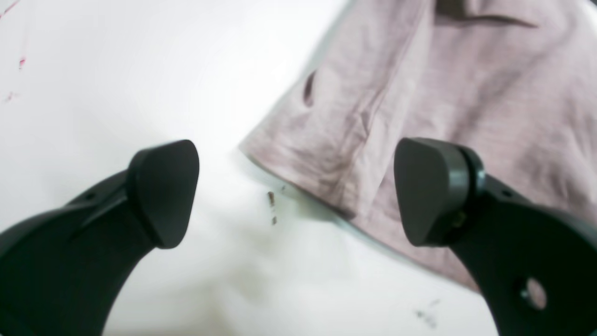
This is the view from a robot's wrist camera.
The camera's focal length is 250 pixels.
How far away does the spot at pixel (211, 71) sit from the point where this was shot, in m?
0.198 m.
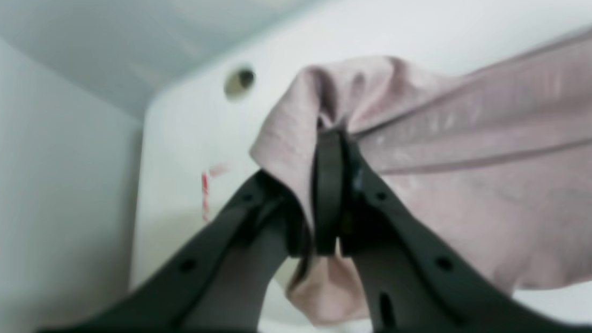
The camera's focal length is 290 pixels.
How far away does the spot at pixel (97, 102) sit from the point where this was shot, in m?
0.626 m.
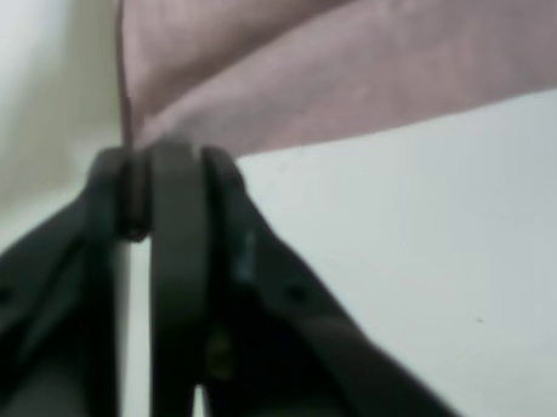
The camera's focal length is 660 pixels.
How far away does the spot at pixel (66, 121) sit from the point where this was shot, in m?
0.197 m.
